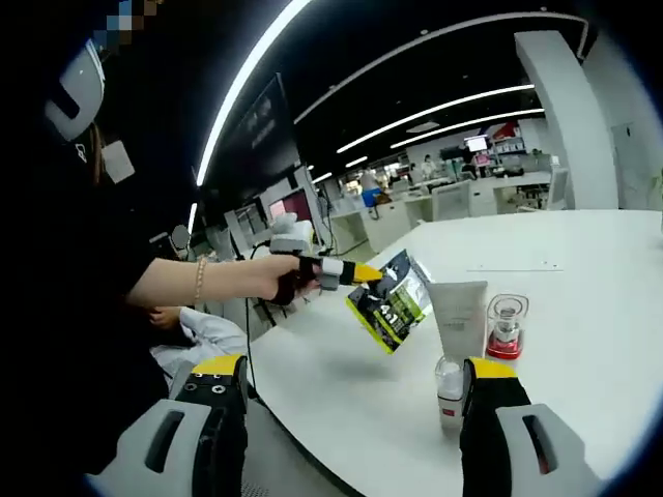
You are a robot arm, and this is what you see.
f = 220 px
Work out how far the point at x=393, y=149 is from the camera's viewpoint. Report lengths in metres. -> 5.349
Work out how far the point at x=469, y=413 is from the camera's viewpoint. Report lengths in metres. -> 0.061
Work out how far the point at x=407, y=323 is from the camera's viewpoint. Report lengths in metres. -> 0.345
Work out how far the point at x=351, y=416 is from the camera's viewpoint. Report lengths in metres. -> 0.266
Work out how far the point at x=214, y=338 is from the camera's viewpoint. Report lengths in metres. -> 0.494
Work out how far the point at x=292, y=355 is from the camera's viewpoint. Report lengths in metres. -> 0.471
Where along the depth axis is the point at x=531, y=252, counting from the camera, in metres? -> 0.479
